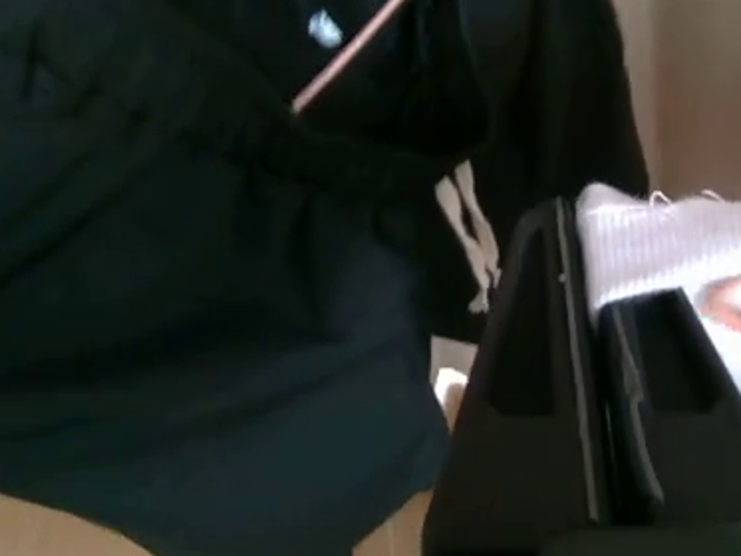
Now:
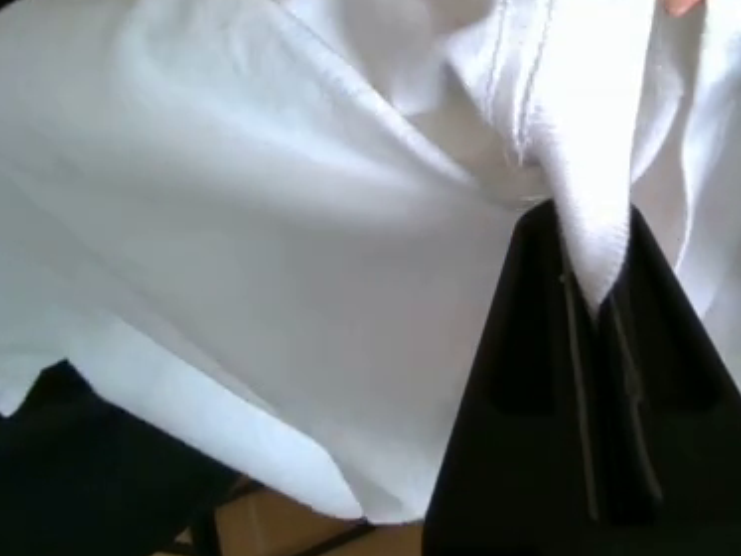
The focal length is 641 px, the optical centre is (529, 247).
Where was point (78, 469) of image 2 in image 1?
[243, 443]
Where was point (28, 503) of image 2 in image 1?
[182, 474]
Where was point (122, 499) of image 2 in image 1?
[283, 489]
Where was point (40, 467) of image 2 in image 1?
[202, 432]
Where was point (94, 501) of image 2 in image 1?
[253, 486]
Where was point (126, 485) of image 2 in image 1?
[290, 473]
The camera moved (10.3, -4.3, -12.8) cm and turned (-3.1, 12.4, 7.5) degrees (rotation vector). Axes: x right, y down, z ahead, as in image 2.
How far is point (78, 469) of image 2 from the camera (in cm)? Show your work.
Same point in image 1: (243, 443)
Lens distortion: too large to triangulate
Depth by eye ≈ 44.6 cm
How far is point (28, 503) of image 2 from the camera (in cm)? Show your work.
Same point in image 1: (182, 474)
Lens distortion: too large to triangulate
Depth by eye ≈ 42.7 cm
